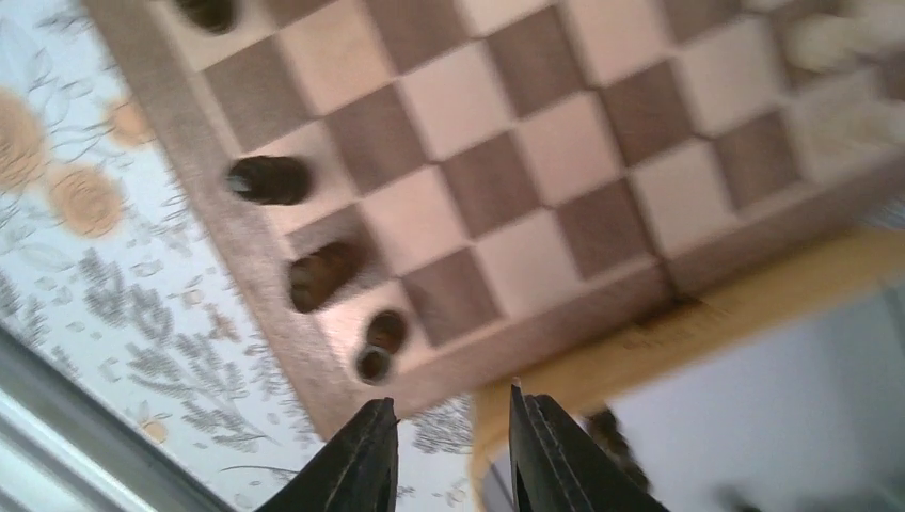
(1) To get my fingers lined up with the chessboard at pixel (573, 154), which way and how far do I move sideways? Answer in a sentence.
Solution: To line the gripper up with the chessboard at pixel (573, 154), it needs to move 37 millimeters to the right.
(2) What's the approach distance from the fingertips to the chessboard at pixel (573, 154)? Answer in a sentence.
Solution: Ignoring sideways offset, the chessboard at pixel (573, 154) is ahead of the fingertips along the gripper's axis by 87 millimeters.
(3) Looking at the wrist feed, should the fingers be moved up or down to point at the chessboard at pixel (573, 154)? Answer in a sentence.
Solution: From the wrist cam's viewpoint, getting the tool on the chessboard at pixel (573, 154) means going up.
